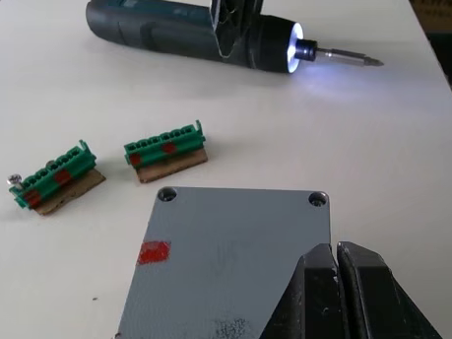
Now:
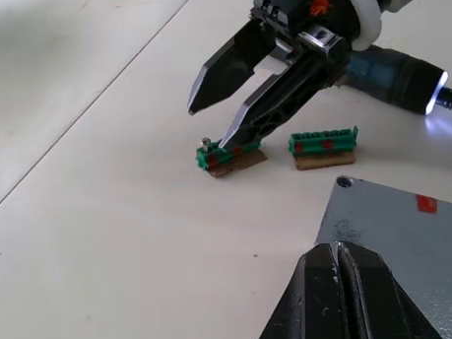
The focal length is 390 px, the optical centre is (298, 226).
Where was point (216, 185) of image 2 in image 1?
[48, 224]
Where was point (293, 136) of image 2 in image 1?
[127, 147]
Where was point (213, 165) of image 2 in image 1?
[35, 202]
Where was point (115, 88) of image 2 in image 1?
out of view
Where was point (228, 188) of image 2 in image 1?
[63, 224]
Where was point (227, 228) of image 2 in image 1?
[64, 272]
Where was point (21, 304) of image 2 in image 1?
out of view
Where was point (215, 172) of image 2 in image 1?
[42, 210]
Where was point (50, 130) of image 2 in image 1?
out of view
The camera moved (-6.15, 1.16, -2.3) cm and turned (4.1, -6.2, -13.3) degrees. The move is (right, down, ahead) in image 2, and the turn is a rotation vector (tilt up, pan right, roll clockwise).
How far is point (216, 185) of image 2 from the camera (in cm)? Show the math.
Match in image 1: (48, 224)
Lens distortion: small
Corrected for the turn = (48, 224) rotated by (-4.1, 6.2, 13.3) degrees = (108, 202)
Disparity in x = 108 − 216 = -108 px
Pixels from centre = 108 − 298 = -190 px
Depth = (focal length × move right − pixels from centre × move ahead) ÷ disparity = (390 × (-6.15) − (-190) × (-2.3)) ÷ (-108) = (-2398.5 − 437) ÷ (-108) = -2835.5 ÷ (-108) = 26.3 cm
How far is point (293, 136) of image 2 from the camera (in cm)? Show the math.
Match in image 1: (127, 147)
Lens distortion: small
Corrected for the turn = (127, 147) rotated by (-4.1, 6.2, 13.3) degrees = (195, 147)
Disparity in x = 195 − 293 = -98 px
Pixels from centre = 195 − 298 = -103 px
Depth = (focal length × move right − pixels from centre × move ahead) ÷ disparity = (390 × (-6.15) − (-103) × (-2.3)) ÷ (-98) = (-2398.5 − 236.9) ÷ (-98) = -2635.4 ÷ (-98) = 26.9 cm
